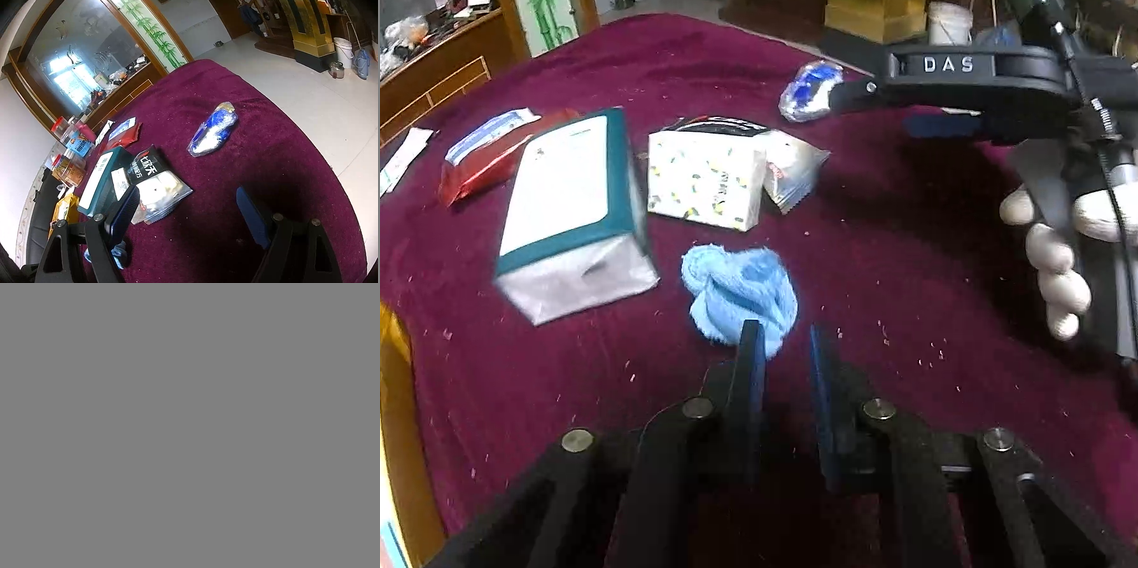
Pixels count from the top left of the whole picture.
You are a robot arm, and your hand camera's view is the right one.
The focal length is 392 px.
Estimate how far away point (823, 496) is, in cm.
13.9
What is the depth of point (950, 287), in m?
0.211
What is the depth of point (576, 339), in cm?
19.5
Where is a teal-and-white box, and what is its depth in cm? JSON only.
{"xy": [571, 205], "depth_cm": 19.1}
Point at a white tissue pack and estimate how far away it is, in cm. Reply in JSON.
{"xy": [704, 186], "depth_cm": 23.2}
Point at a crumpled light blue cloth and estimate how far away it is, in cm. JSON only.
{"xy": [740, 291], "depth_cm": 14.3}
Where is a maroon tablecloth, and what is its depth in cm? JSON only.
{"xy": [892, 250], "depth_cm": 23.3}
